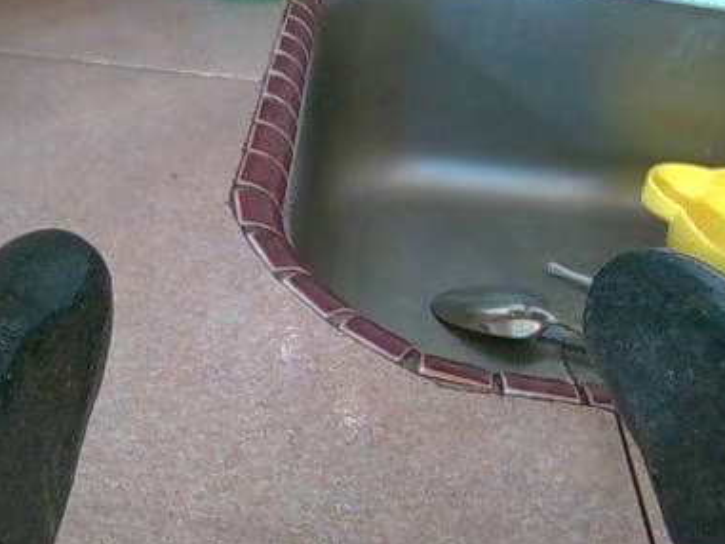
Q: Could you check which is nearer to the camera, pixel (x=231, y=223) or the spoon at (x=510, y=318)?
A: pixel (x=231, y=223)
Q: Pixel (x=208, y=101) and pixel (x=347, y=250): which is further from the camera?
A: pixel (x=347, y=250)
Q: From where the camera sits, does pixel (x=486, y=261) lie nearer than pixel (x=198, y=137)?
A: no
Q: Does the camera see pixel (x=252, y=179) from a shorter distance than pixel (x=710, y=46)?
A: yes
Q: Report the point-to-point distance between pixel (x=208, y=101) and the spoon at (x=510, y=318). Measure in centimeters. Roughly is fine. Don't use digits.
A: twenty-three centimetres
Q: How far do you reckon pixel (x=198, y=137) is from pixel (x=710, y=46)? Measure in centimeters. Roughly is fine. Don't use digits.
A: thirty-four centimetres
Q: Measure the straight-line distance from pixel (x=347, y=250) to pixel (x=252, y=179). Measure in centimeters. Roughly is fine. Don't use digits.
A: twenty-one centimetres
